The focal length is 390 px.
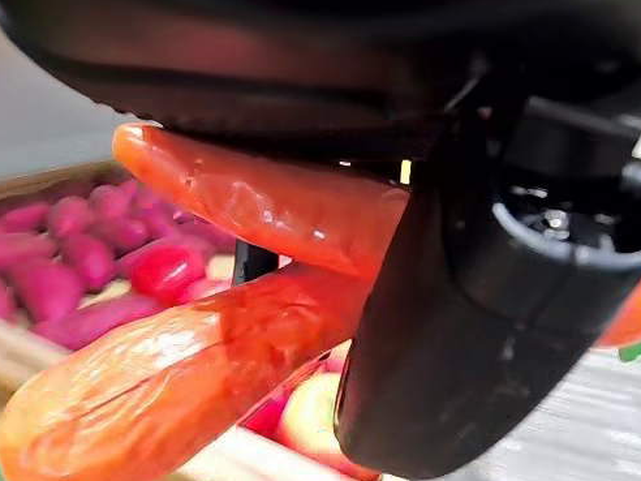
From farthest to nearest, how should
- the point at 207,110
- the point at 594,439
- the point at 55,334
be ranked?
1. the point at 594,439
2. the point at 55,334
3. the point at 207,110

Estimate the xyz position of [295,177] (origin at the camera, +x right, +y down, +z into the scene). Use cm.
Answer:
(-0.5, -1.3, 8.4)

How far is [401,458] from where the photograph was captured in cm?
7.8

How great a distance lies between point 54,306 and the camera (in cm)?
36.3

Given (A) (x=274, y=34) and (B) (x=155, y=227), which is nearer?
(A) (x=274, y=34)

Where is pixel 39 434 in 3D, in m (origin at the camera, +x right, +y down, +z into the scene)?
(-0.047, 0.032, 0.066)

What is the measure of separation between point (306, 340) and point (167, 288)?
1.122ft

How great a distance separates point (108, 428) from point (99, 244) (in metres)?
0.442

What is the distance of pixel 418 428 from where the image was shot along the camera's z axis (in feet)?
0.235

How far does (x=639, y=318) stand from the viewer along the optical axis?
0.071 m

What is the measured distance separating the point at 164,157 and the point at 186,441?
0.193 ft

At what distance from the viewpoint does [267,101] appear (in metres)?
0.065

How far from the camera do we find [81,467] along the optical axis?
0.217ft

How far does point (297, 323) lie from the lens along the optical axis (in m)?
0.084

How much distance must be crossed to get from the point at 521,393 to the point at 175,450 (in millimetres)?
62

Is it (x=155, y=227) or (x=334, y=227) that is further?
(x=155, y=227)

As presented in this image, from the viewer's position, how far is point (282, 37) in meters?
0.054

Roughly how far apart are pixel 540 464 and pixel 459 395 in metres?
1.119

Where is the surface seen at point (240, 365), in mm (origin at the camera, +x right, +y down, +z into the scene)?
(-16, 25, 77)

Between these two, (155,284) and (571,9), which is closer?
(571,9)

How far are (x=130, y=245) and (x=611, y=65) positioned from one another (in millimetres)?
491

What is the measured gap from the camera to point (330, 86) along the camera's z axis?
2.36 inches

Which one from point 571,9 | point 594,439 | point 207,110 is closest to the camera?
point 571,9
